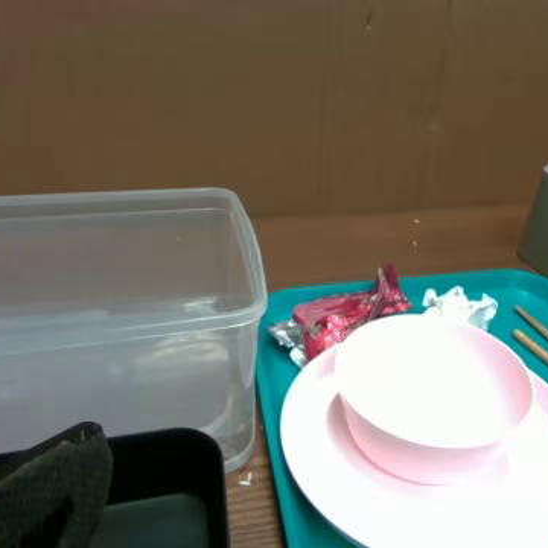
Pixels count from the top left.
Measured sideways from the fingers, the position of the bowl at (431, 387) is 0.057 meters right.
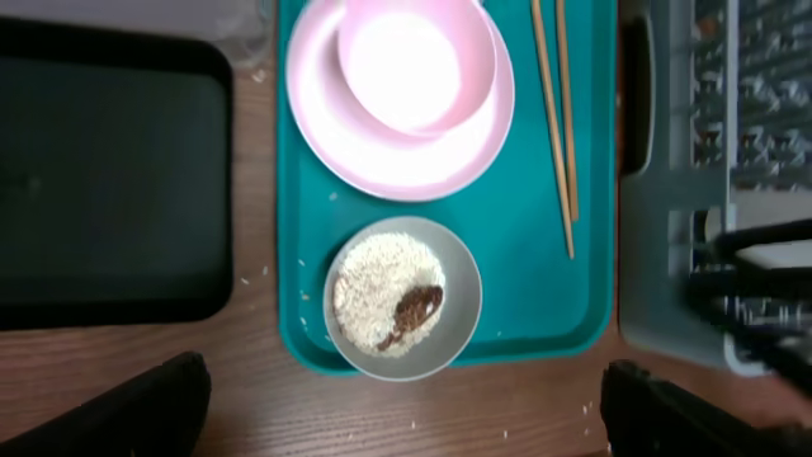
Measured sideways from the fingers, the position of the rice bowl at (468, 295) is 0.049 meters right.
